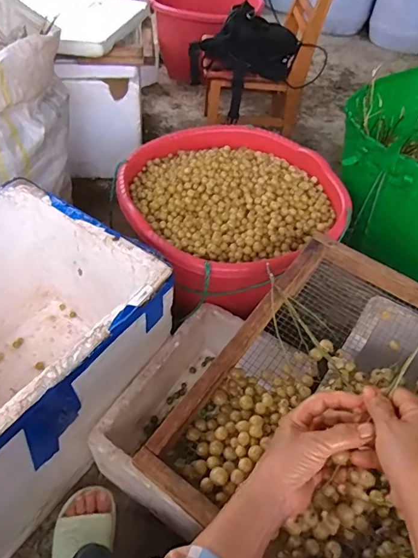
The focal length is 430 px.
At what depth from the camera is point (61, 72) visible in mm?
1074

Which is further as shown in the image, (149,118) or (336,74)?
(336,74)

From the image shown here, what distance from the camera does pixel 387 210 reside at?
3.056ft

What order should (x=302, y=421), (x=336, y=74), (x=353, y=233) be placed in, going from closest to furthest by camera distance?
1. (x=302, y=421)
2. (x=353, y=233)
3. (x=336, y=74)

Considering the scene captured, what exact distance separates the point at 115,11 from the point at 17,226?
2.815 ft

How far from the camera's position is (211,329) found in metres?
0.840

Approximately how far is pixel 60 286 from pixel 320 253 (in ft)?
1.793

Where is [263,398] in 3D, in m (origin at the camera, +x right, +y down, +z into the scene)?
(0.069, 0.153, 0.554)

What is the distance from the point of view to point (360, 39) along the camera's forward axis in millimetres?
2286

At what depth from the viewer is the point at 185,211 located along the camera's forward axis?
86.9 centimetres

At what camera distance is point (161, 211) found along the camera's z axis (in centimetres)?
86.8

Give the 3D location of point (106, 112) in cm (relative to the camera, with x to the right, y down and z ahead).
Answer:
(-28.7, -46.6, 119.4)

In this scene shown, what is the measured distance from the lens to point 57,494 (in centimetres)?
71.4

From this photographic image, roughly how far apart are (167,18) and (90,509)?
1800mm

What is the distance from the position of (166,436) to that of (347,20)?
8.028 ft

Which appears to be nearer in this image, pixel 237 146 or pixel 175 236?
pixel 175 236

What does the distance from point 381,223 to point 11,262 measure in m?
0.792

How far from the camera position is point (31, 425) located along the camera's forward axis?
53.4cm

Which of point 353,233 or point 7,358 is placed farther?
point 353,233

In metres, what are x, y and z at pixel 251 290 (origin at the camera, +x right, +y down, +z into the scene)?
(0.084, 0.023, 0.849)

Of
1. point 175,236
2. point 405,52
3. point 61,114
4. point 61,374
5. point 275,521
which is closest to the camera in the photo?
point 275,521

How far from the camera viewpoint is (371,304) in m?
0.708

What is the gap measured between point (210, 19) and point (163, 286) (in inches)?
62.49
